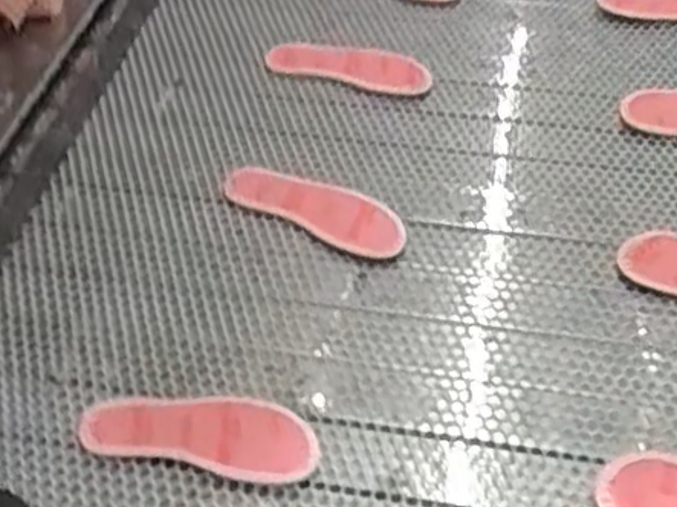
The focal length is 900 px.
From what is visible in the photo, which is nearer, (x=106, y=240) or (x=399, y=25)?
(x=106, y=240)

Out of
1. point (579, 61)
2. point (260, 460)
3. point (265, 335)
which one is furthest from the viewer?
point (579, 61)

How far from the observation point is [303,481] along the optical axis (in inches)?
33.06

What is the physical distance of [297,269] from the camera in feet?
3.302

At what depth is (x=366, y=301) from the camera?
0.971 m

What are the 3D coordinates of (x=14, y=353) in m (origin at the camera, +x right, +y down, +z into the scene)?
(-0.338, 0.104, 0.944)

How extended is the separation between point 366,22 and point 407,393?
616 millimetres

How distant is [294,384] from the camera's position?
0.922 m

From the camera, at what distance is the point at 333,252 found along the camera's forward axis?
101.1cm

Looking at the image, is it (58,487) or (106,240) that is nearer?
(58,487)

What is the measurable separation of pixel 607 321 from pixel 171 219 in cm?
50.0

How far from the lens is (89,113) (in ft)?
3.904

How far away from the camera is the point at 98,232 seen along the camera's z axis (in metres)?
1.049

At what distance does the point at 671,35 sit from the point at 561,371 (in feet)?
1.872

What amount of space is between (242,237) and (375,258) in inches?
6.16

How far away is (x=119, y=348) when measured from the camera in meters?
0.951

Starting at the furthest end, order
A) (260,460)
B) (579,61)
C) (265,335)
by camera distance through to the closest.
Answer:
(579,61) → (265,335) → (260,460)

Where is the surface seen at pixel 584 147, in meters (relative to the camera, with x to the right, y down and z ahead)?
(0.304, -0.131, 1.108)

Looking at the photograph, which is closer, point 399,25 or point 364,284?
point 364,284

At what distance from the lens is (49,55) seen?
1236 mm

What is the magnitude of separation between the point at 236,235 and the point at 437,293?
241 mm

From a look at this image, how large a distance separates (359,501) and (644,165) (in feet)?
1.789

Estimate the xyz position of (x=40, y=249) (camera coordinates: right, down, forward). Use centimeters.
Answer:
(-33.9, -0.4, 103.0)
